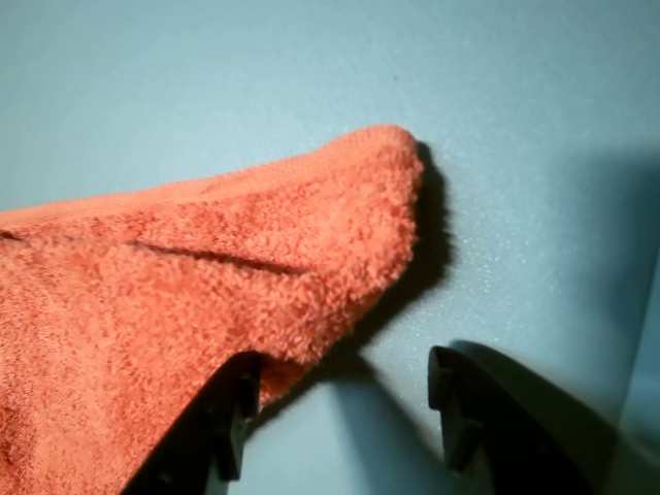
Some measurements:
**Which lies at a shorter distance from the camera: the spot at pixel (403, 371) or the spot at pixel (593, 24)?
(A) the spot at pixel (593, 24) (B) the spot at pixel (403, 371)**
A

**Which lies at a shorter distance from the camera: the spot at pixel (616, 110) or the spot at pixel (420, 366)?
(A) the spot at pixel (420, 366) (B) the spot at pixel (616, 110)**
B

**Could you estimate how far the spot at pixel (441, 87) is from the camera?
(A) 14.8cm (B) 5.7cm (C) 23.8cm (D) 9.2cm**
A

**camera to the spot at pixel (595, 365) distance pls
(A) 14.3cm (B) 8.6cm (C) 5.2cm**
A

**What's the distance to the spot at pixel (422, 104) from the camera position?
(A) 15.0cm (B) 49.9cm (C) 27.3cm (D) 91.1cm**
A

**For the log: distance between the spot at pixel (420, 366) and the spot at pixel (593, 24)?
(A) 4.7cm (B) 8.4cm**
B

